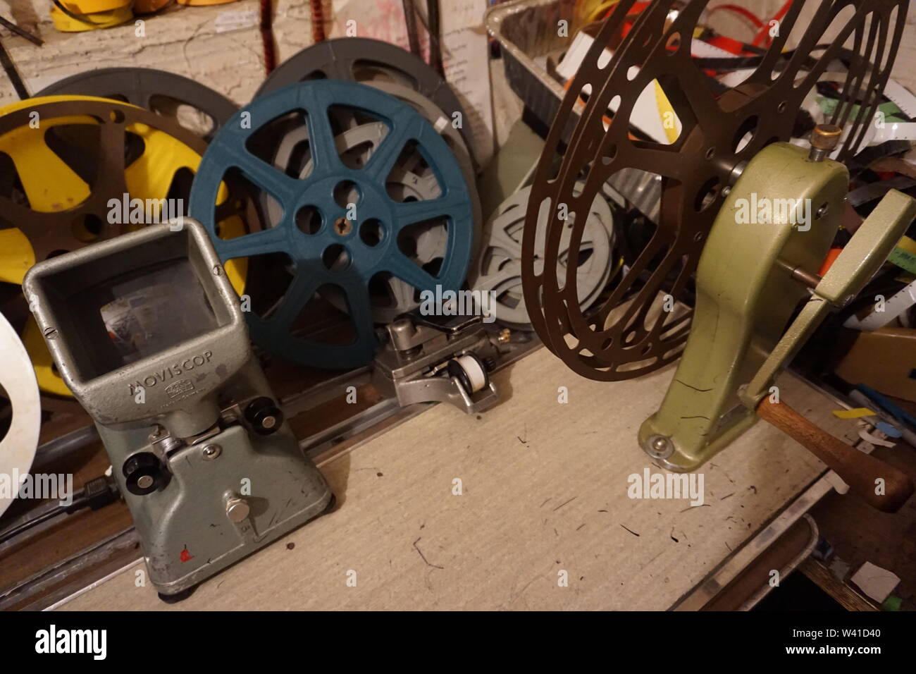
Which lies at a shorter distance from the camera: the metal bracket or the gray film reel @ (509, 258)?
The metal bracket.
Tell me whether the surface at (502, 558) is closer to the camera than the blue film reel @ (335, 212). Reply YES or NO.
YES.
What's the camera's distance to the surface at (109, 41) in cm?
41.2 centimetres.
